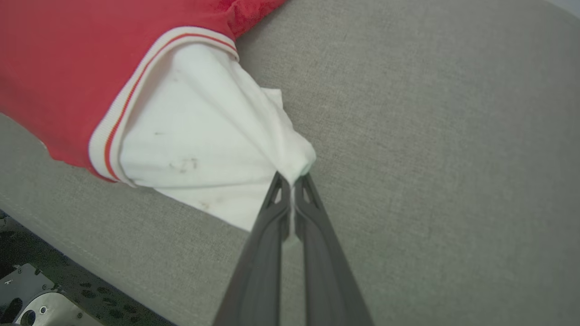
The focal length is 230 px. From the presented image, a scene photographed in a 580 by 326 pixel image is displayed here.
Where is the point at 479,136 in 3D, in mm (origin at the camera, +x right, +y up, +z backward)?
(160, 22, -183)

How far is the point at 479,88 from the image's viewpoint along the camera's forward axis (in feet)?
0.67

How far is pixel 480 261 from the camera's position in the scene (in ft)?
0.49

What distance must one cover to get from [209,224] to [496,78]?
0.29m

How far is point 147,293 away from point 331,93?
21.1 centimetres

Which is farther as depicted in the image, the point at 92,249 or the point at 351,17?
the point at 351,17

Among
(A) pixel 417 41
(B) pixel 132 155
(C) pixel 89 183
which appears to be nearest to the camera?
(B) pixel 132 155

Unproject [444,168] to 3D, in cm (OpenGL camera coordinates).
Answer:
(12.1, -0.5, -17.2)

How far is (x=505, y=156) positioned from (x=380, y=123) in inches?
4.19

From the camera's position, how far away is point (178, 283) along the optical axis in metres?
0.15

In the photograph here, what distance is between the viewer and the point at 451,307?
141 millimetres

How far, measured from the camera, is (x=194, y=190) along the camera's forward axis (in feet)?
0.51

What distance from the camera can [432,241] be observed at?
154 millimetres

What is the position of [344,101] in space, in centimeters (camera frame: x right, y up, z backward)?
(4.7, 5.3, -19.2)

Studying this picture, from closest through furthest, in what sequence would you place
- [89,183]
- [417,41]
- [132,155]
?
[132,155] < [89,183] < [417,41]

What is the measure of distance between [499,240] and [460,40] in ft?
0.65

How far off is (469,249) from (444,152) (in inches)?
2.92

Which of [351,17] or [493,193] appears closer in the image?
[493,193]

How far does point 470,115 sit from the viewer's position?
0.19m

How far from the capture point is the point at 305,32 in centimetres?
21.6

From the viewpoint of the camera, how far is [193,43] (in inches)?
6.40

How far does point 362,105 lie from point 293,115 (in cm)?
5.9

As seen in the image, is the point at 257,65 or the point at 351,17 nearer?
the point at 257,65
